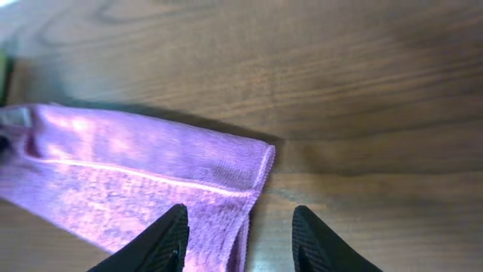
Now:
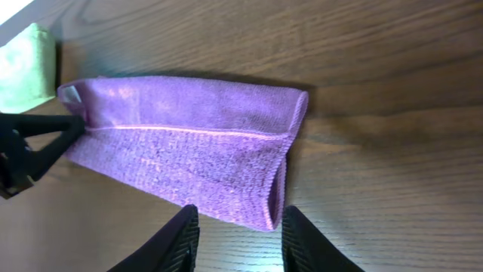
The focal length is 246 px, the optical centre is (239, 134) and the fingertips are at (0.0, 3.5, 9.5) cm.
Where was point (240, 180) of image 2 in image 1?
[198, 239]
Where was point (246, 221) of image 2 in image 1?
out of view
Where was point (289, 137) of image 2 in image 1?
[253, 194]
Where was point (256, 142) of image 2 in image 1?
[219, 196]
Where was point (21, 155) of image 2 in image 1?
out of view
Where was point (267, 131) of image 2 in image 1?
[230, 185]
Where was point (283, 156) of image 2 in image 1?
[246, 214]
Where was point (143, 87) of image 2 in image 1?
[101, 121]
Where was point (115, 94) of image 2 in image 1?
[67, 124]
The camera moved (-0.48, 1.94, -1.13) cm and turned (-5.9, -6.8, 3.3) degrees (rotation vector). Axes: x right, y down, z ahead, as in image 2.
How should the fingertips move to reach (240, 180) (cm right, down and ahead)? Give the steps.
Same point in image 1: (198, 239)
Lens distortion: small
Corrected for the turn = (198, 239) rotated by (5.9, 6.8, -3.3) degrees = (234, 210)
Disparity in y = 210 - 180 = 30 px
Pixels from centre = 210 - 134 = 76 px
Depth = (focal length * move down - pixels from centre * move ahead) / disparity = (246 * 1.94 - 76 * (-1.13)) / 30 = (477.24 - (-85.88)) / 30 = 563.12 / 30 = 18.8 cm
Right of the camera = (x - centre x) * depth / focal length = (240 - 239) * 18.8 / 246 = 0.1 cm
Down from the camera = (y - centre y) * depth / focal length = (180 - 134) * 18.8 / 246 = 3.5 cm
Offset = (right, down, depth) - fingertips = (0.1, 3.5, 18.8) - (0.0, 3.5, 9.5) = (0.1, 0.0, 9.3) cm
Between the fingers? no
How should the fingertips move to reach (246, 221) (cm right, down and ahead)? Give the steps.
Same point in image 1: out of view, so can't triangulate
Depth: about 18.2 cm
Right of the camera = (x - centre x) * depth / focal length = (246 - 239) * 18.2 / 246 = 0.5 cm
Down from the camera = (y - centre y) * depth / focal length = (221 - 134) * 18.2 / 246 = 6.4 cm
Offset = (right, down, depth) - fingertips = (0.5, 6.4, 18.2) - (0.0, 3.5, 9.5) = (0.5, 2.9, 8.7) cm
Between the fingers? no
